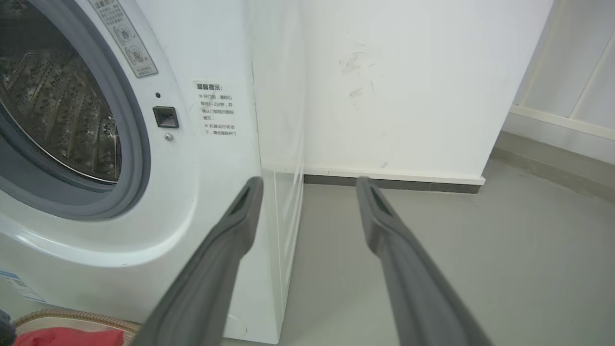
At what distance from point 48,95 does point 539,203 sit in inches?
61.16

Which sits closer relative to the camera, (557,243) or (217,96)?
(217,96)

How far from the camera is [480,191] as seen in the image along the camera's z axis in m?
0.951

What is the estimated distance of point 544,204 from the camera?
0.870 meters

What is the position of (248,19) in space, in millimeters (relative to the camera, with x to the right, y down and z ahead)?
(-44, -114, 178)

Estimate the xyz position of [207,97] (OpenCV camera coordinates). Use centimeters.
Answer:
(-8.6, -6.3, 20.6)

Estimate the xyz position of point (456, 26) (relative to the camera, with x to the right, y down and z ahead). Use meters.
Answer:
(0.431, -0.414, 0.663)

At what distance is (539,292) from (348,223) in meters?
0.527

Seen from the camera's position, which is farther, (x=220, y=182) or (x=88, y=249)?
(x=88, y=249)

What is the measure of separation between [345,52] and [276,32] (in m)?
0.531

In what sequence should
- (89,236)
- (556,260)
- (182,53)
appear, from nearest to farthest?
(182,53)
(89,236)
(556,260)

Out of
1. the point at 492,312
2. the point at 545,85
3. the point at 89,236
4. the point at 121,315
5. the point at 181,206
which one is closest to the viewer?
the point at 181,206

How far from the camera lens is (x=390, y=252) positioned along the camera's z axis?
0.078 meters

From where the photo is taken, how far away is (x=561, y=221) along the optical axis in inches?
31.22

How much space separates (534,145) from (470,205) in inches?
26.65

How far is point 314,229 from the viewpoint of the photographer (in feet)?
2.522

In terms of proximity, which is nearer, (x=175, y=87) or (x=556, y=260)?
(x=175, y=87)

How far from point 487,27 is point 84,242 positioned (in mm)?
1067

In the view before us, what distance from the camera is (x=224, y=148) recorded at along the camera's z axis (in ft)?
0.761

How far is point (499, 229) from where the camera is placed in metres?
0.768

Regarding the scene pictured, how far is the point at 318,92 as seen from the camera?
804 millimetres

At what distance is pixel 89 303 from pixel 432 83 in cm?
104.8

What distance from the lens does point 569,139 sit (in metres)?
1.100
